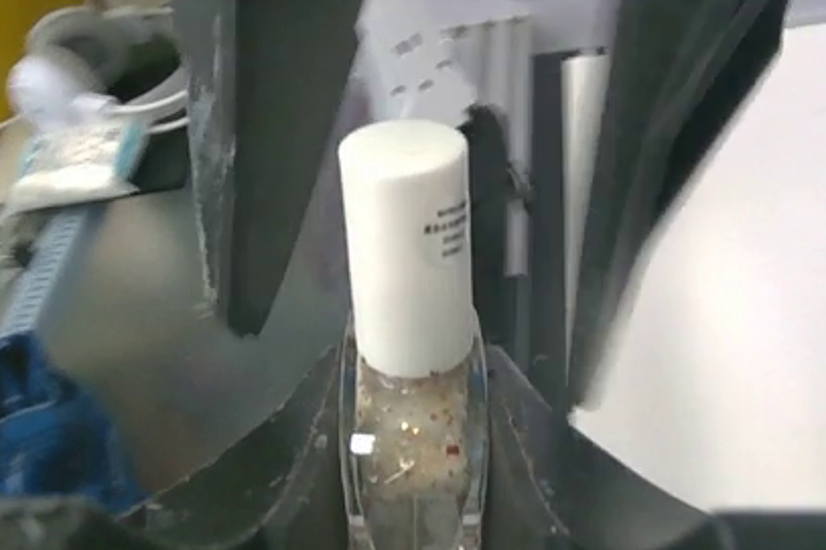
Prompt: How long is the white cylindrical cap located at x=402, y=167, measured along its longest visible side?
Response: About 3.5 cm, I think.

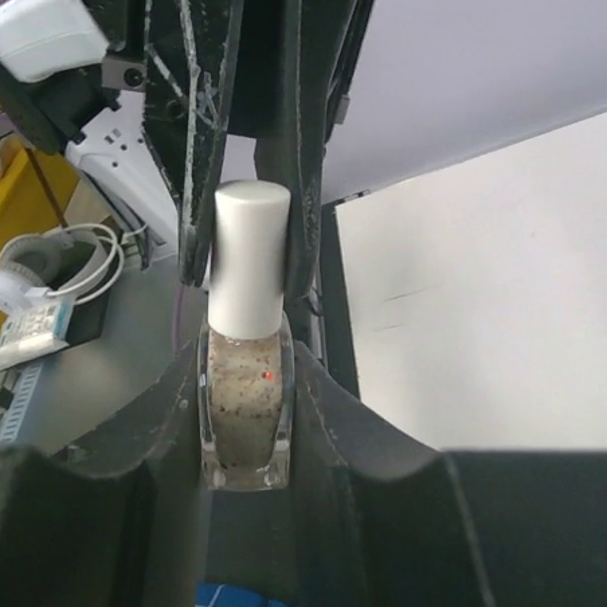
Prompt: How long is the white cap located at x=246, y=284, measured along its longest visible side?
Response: About 3.3 cm, I think.

